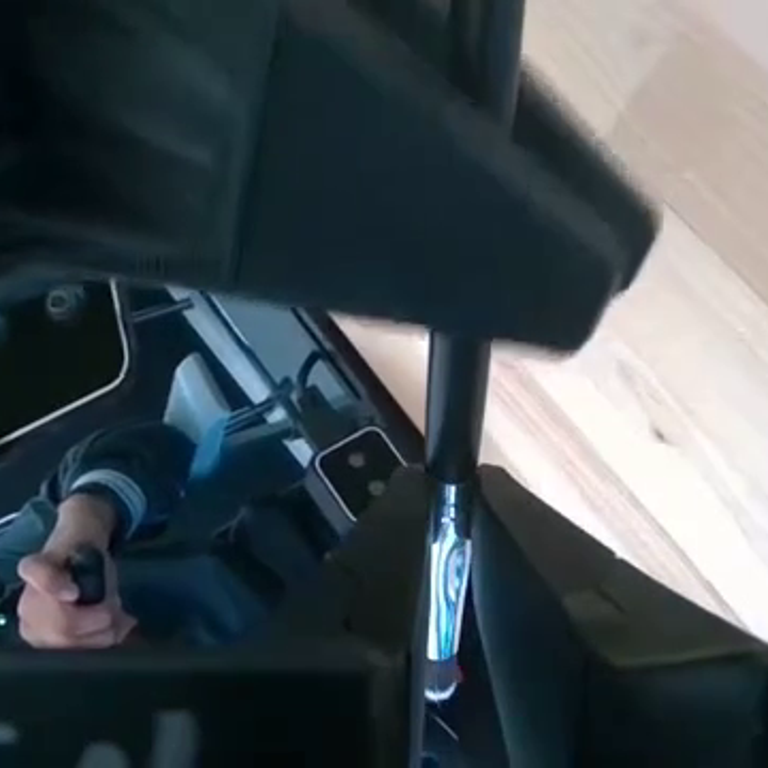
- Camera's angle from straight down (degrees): 56°
